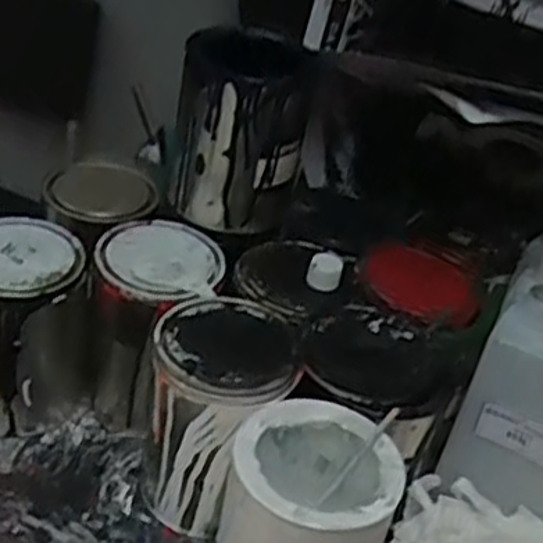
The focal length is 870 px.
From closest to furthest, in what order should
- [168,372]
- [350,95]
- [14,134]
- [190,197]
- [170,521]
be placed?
[168,372] → [170,521] → [190,197] → [350,95] → [14,134]

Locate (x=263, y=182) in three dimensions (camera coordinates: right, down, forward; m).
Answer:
(-0.007, -0.073, 0.712)

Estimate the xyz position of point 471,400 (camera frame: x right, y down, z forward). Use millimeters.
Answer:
(145, 94, 636)

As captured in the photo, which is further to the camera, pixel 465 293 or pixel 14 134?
pixel 14 134

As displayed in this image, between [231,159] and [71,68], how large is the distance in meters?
0.586

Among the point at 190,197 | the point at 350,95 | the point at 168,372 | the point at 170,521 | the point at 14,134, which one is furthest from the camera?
the point at 14,134

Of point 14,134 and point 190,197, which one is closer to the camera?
point 190,197

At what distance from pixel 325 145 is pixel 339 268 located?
0.655 ft

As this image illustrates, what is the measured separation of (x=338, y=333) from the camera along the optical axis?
2.118ft

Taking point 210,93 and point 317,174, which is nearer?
point 210,93

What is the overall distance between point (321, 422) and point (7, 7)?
776 millimetres

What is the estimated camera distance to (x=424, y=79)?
2.159 feet

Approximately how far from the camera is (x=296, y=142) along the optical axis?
704 millimetres

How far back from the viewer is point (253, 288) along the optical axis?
694 millimetres

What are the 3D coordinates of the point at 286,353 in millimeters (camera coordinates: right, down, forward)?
(11, 59, 624)

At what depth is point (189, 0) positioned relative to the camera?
1.045 m

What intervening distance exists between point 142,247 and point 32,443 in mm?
186

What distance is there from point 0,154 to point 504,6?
2.727 ft

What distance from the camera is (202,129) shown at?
0.687 metres

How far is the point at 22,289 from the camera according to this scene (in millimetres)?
635

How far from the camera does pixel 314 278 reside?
69.8 centimetres

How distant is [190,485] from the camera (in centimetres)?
63.1

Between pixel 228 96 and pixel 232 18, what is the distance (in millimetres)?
371
